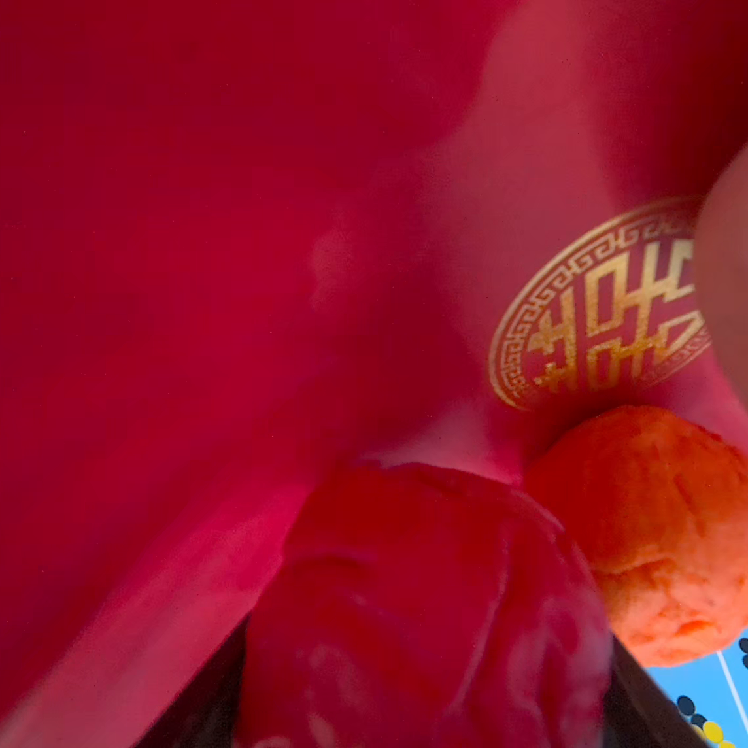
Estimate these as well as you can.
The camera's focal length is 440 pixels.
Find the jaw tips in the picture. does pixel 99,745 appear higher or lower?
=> Pixel 99,745 is lower in the picture.
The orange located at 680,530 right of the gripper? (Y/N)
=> Y
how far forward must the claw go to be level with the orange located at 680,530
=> 0.9 cm or so.
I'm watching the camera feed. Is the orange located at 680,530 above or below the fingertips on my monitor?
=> The orange located at 680,530 appears above the fingertips in the photo.
